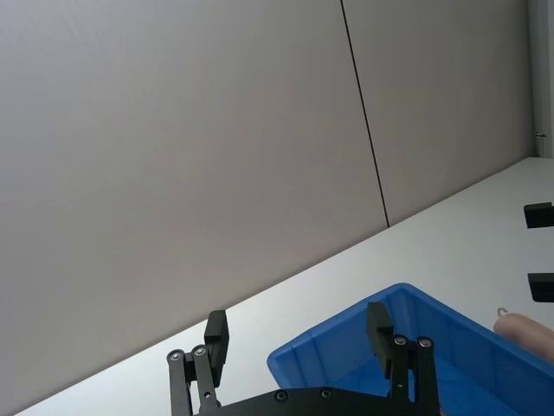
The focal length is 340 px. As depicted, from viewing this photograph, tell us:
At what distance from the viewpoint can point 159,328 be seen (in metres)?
0.537

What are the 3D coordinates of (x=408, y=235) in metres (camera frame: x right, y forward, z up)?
(0.236, 0.620, -0.059)

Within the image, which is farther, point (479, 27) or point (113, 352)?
point (479, 27)

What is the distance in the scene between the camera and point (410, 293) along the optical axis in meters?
0.367

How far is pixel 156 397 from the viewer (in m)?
0.429

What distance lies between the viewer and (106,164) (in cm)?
46.4

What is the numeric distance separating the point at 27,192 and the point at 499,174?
2.836 feet

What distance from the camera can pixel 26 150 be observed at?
428 millimetres

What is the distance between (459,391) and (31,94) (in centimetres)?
57.7

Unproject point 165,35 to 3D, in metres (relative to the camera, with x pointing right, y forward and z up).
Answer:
(-0.154, 0.464, 0.229)

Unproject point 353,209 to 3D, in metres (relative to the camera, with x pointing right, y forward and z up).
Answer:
(0.139, 0.634, -0.012)

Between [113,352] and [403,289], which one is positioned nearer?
[403,289]

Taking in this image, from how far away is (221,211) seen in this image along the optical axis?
53.8cm

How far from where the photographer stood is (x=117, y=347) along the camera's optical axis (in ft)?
1.694

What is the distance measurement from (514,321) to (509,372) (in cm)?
6.3

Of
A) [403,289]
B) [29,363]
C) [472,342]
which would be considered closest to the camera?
[472,342]

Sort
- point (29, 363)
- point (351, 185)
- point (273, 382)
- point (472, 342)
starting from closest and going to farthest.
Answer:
point (472, 342)
point (273, 382)
point (29, 363)
point (351, 185)

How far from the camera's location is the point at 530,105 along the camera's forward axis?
751 millimetres

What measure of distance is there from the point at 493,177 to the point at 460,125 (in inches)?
5.83

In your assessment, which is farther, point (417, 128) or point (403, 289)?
point (417, 128)

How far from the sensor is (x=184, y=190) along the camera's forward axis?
51.1 centimetres

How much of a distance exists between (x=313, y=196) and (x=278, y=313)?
205 millimetres

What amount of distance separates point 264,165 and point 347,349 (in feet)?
0.992
